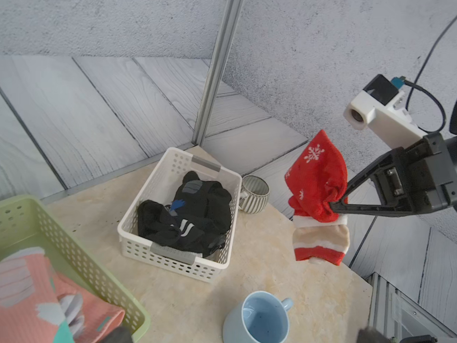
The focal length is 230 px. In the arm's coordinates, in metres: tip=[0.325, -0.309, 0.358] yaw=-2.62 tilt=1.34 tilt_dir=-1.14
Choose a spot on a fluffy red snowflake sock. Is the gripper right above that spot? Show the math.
Fluffy red snowflake sock: pixel (317, 176)
Going straight down, the gripper lands: below the image
Gap right in the image ≈ 0.106 m
Gap up in the image ≈ 0.183 m
Image right, in the arm's axes = (cos(yaw), sin(yaw)) = (cos(-2.62), sin(-2.62)) = (-0.867, -0.498)
Image up, in the arm's axes = (-sin(yaw), cos(yaw)) = (0.498, -0.867)
Move = gap right * image right + gap up * image up = 0.106 * (-0.867, -0.498) + 0.183 * (0.498, -0.867) = (-0.001, -0.211) m
New position = tip + move = (0.325, -0.309) + (-0.001, -0.211) = (0.324, -0.520) m
Distance to move = sqrt((-0.001)^2 + (-0.211)^2) = 0.211 m
Lined up (within 0.02 m)? 0.211 >= 0.02, so no
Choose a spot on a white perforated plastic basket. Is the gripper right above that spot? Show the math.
White perforated plastic basket: pixel (174, 267)
Going straight down, the gripper lands: below the image
Gap right in the image ≈ -0.012 m
Gap up in the image ≈ 0.227 m
Image right, in the arm's axes = (cos(yaw), sin(yaw)) = (cos(-2.62), sin(-2.62)) = (-0.867, -0.498)
Image up, in the arm's axes = (-sin(yaw), cos(yaw)) = (0.498, -0.867)
Move = gap right * image right + gap up * image up = -0.012 * (-0.867, -0.498) + 0.227 * (0.498, -0.867) = (0.123, -0.191) m
New position = tip + move = (0.325, -0.309) + (0.123, -0.191) = (0.448, -0.500) m
Distance to move = sqrt(0.123^2 + (-0.191)^2) = 0.227 m
Lined up (within 0.02 m)? 0.227 >= 0.02, so no
